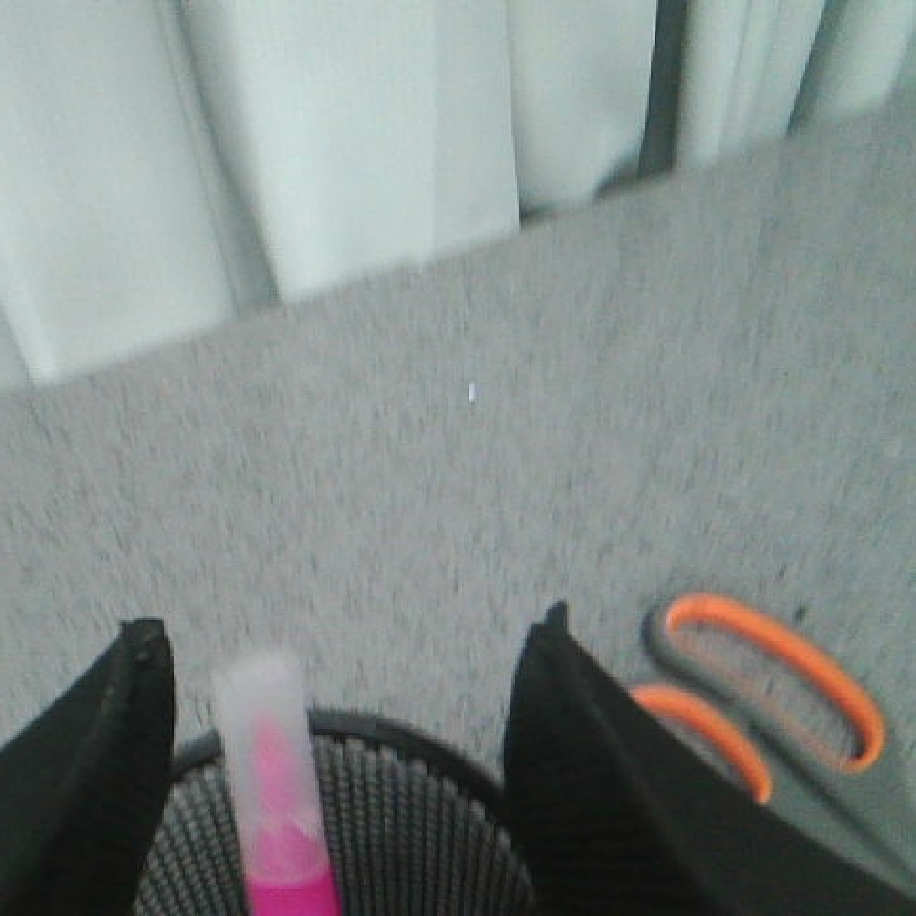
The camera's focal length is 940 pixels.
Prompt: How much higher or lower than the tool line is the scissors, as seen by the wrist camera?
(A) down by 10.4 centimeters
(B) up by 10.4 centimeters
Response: (A)

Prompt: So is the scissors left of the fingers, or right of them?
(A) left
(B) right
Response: (B)

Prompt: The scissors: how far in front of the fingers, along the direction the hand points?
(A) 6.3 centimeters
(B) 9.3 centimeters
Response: (B)

